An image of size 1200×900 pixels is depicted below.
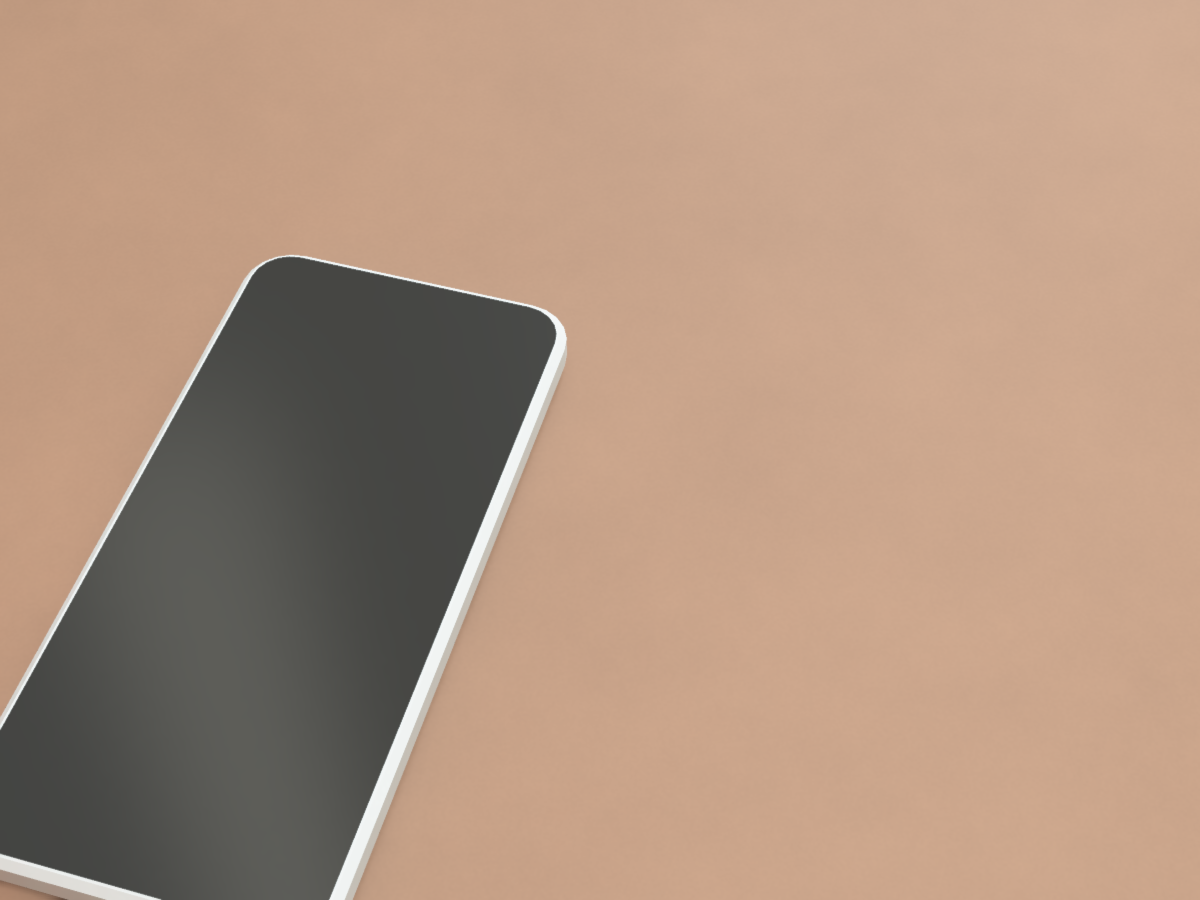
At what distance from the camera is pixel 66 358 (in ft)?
1.312

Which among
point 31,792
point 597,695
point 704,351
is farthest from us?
point 704,351

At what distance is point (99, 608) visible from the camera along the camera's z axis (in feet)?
1.152

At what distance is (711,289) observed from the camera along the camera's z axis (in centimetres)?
41.2

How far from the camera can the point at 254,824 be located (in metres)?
0.324

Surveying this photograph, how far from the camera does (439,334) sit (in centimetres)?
39.3

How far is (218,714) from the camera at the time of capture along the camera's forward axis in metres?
0.337

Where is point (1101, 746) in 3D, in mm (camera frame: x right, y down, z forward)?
(91, 54, 343)

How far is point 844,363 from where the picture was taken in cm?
39.9

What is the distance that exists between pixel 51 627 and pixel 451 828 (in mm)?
85

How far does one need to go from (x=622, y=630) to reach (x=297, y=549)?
0.064m

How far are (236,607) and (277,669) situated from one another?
0.053ft

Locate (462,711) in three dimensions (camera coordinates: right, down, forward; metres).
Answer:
(-0.025, 0.048, 0.347)

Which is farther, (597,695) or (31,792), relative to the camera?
(597,695)

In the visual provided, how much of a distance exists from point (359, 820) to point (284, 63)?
0.210 meters

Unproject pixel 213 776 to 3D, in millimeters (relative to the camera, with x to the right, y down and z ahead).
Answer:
(-68, 57, 329)

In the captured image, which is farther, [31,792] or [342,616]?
[342,616]

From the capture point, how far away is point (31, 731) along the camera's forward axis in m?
0.335

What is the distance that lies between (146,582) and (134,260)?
0.094 meters

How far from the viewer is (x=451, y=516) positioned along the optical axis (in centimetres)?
36.4

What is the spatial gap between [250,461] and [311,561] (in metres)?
0.028

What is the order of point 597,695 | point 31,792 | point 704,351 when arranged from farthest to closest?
point 704,351 → point 597,695 → point 31,792
